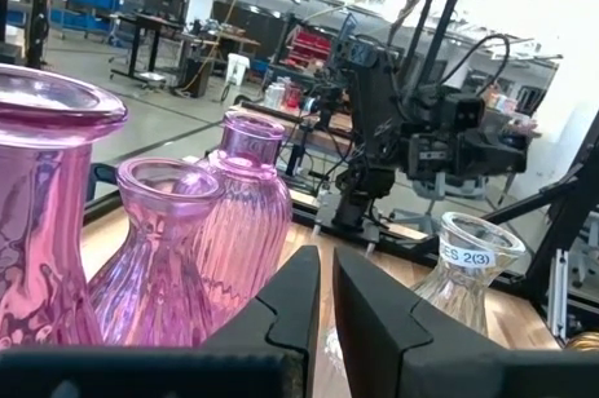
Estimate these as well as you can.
1. Along the tool's up/down axis, how far is the pink vase at 21,116 from the gripper's pointing line?
(a) up 1.7 inches
(b) down 1.7 inches
a
2. Should the TCP slide left or right to align with the pink vase at 21,116?
(a) right
(b) left
b
